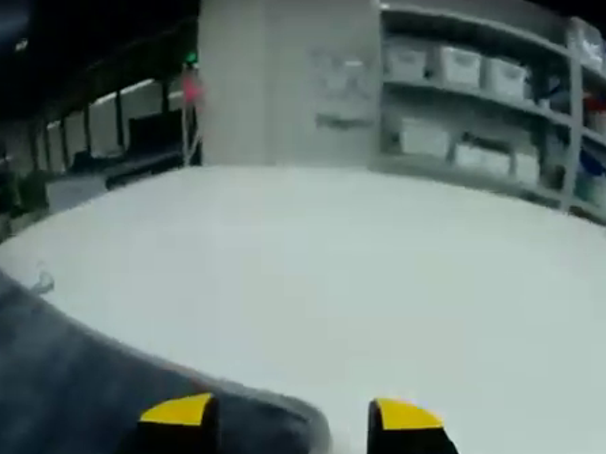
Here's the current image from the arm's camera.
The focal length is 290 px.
How far does the camera sit from the surface at <517, 294>?
Options: 36.6 centimetres | 24.2 centimetres
24.2 centimetres

How far from the camera would you say the surface at <396, 277> is?
Options: 27.3 centimetres | 54.0 centimetres
27.3 centimetres

How far from the camera would you say the surface at <469, 367> is?
Options: 15.8 centimetres | 23.1 centimetres
15.8 centimetres

